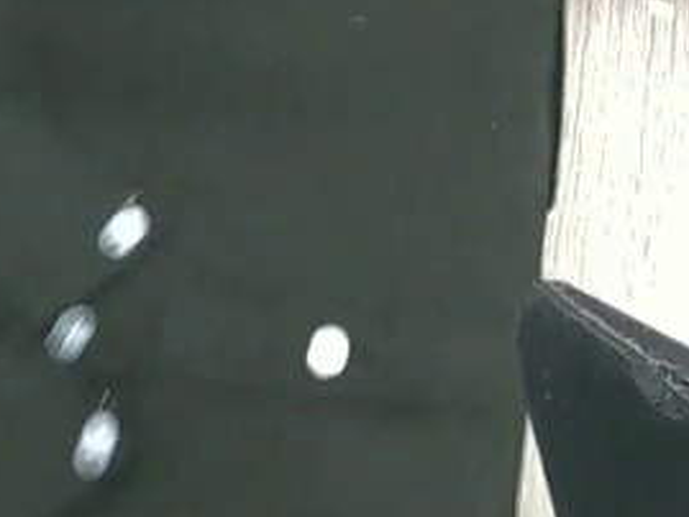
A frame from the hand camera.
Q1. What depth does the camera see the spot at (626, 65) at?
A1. roughly 35.5cm

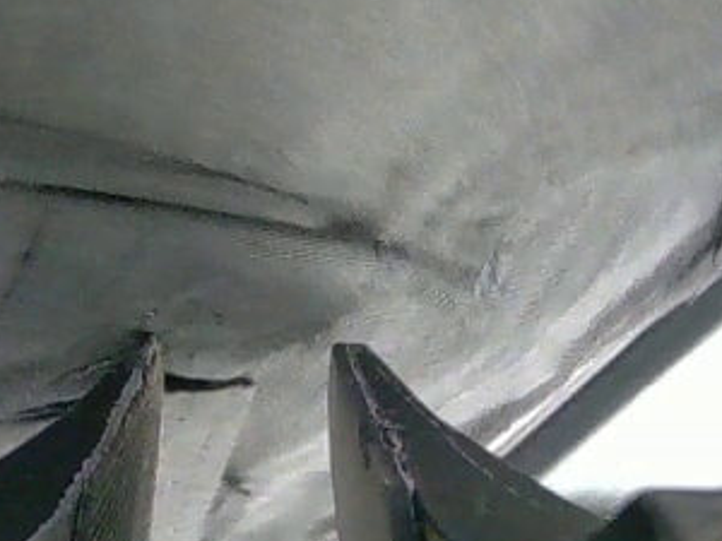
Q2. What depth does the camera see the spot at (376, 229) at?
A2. roughly 14.3cm

